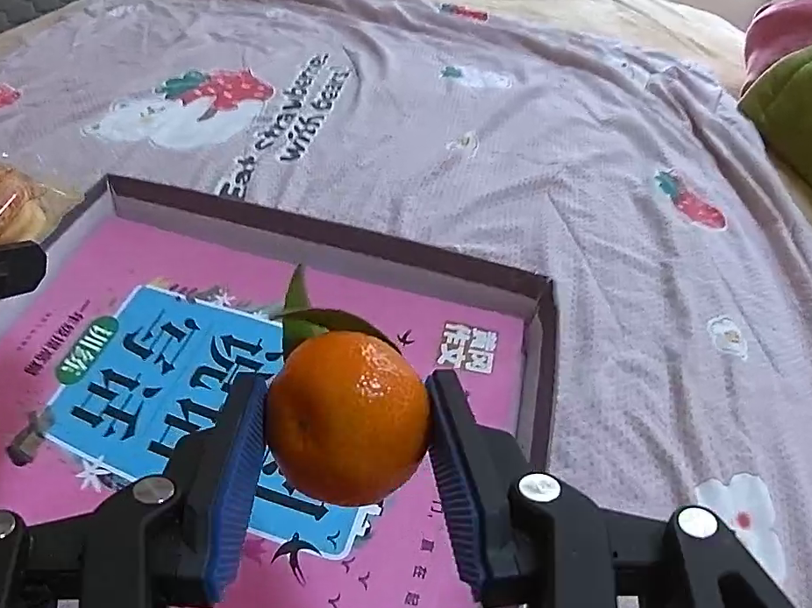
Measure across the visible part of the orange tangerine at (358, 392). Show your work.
Physical span ≈ 3.2 cm
Opposite edges: (274, 377), (430, 405)
Span in pixels = sqrt((430 - 274)^2 + (405 - 377)^2) = 158 px
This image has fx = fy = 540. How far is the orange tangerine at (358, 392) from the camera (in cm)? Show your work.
Depth = focal length * physical span / span in pixels = 540 * 3.2 / 158 = 10.9 cm
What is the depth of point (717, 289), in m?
0.320
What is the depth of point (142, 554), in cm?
5.9
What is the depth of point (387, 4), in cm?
70.3
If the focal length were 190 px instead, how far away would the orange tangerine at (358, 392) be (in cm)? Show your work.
Depth = focal length * physical span / span in pixels = 190 * 3.2 / 158 = 3.8 cm
